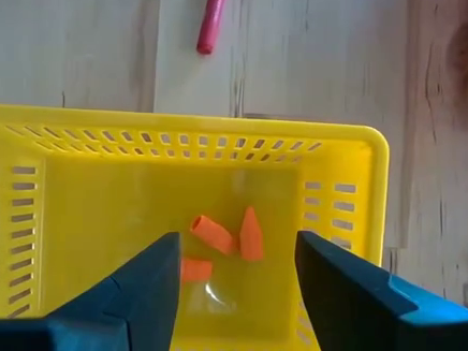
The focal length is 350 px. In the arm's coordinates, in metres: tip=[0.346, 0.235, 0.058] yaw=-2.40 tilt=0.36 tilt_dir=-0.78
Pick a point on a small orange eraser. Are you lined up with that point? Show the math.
Small orange eraser: at (196, 267)
Going straight down, the gripper lands at: (234, 224)
Offset right in the image: about -0.018 m
Offset up in the image: about -0.020 m
Image right, in the arm's axes = (cos(yaw), sin(yaw)) = (cos(-2.40), sin(-2.40)) = (-0.737, -0.675)
Image up, in the arm's axes = (-sin(yaw), cos(yaw)) = (0.675, -0.737)
Move = offset right * image right + offset up * image up = -0.018 * (-0.737, -0.675) + (-0.020) * (0.675, -0.737) = (0.000, 0.027) m
Target = tip + move = (0.346, 0.235) + (0.000, 0.027) = (0.346, 0.262) m
Distance to move = sqrt(0.000^2 + 0.027^2) = 0.027 m
Lined up (within 0.02 m)? 0.027 >= 0.02, so no
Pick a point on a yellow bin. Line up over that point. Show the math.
Yellow bin: at (58, 186)
Going straight down, the gripper lands at: (234, 224)
Offset right in the image: about -0.085 m
Offset up in the image: about 0.018 m
Image right, in the arm's axes = (cos(yaw), sin(yaw)) = (cos(-2.40), sin(-2.40)) = (-0.737, -0.675)
Image up, in the arm's axes = (-sin(yaw), cos(yaw)) = (0.675, -0.737)
Move = offset right * image right + offset up * image up = -0.085 * (-0.737, -0.675) + 0.018 * (0.675, -0.737) = (0.075, 0.044) m
Target = tip + move = (0.346, 0.235) + (0.075, 0.044) = (0.421, 0.279) m
Distance to move = sqrt(0.075^2 + 0.044^2) = 0.087 m
Already lined up (within 0.02 m)? 0.087 >= 0.02, so no
